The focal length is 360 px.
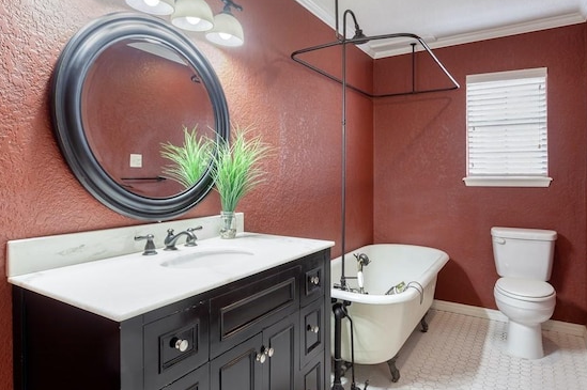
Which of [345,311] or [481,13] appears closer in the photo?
[345,311]

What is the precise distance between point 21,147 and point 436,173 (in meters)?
3.06

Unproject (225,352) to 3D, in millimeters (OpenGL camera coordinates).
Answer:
(-202, -466, -1075)

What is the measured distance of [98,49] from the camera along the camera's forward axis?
1.34 metres

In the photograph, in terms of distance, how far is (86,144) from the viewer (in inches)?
50.7

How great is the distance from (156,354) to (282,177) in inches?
60.4

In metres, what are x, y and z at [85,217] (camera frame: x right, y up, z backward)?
(-0.74, -0.08, -1.31)

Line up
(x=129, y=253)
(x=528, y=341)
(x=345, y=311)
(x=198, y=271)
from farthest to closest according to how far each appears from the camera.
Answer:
(x=528, y=341)
(x=345, y=311)
(x=129, y=253)
(x=198, y=271)

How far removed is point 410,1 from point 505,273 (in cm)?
217

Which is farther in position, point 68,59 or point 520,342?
point 520,342

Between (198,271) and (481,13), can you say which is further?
(481,13)

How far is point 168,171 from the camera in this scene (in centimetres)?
162

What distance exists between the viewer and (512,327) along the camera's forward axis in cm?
252

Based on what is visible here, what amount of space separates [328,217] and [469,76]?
177 cm

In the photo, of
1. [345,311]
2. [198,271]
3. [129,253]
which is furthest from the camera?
[345,311]

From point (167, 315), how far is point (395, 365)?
1800 mm

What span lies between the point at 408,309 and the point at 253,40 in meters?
1.82

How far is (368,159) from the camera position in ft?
11.5

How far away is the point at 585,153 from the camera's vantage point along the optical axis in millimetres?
2740

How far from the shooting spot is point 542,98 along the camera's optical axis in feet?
9.54

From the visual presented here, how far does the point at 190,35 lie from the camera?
1.72 metres

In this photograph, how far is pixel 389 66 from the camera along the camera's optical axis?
11.5 feet

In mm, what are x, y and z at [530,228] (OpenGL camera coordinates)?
(1945, -273, -2933)
